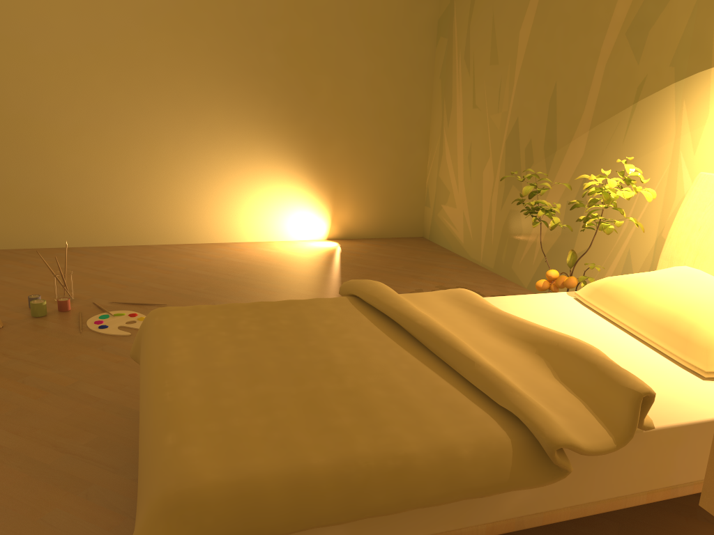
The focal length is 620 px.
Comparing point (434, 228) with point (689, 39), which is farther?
point (434, 228)

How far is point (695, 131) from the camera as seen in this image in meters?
2.74

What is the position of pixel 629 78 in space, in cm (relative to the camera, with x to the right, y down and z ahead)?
(137, -95, 309)

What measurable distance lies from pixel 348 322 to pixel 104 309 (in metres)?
1.80

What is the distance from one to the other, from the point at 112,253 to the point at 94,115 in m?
0.99

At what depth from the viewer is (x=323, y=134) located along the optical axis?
16.3 feet

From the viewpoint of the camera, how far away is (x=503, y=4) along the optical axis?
4131mm

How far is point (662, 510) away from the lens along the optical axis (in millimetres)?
1812

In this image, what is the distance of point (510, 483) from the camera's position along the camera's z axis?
4.22 ft

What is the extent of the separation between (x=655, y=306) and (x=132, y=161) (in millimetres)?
3741

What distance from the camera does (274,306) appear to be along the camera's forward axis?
2.13 meters

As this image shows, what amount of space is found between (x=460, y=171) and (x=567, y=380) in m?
3.34

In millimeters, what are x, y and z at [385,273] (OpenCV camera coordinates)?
(194, 41, 4237)

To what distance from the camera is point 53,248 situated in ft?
14.8

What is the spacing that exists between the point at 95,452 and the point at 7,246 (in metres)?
3.06

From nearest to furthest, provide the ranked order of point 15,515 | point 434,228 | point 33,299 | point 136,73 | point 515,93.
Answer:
point 15,515 < point 33,299 < point 515,93 < point 136,73 < point 434,228

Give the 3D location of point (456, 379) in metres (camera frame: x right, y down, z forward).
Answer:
(0.26, 0.30, 1.63)

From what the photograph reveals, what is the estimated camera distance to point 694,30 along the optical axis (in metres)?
2.72

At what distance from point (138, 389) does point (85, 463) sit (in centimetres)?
51

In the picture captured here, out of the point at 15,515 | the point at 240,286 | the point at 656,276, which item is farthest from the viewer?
the point at 240,286

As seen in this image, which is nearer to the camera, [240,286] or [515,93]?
[240,286]

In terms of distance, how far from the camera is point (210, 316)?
2008 millimetres
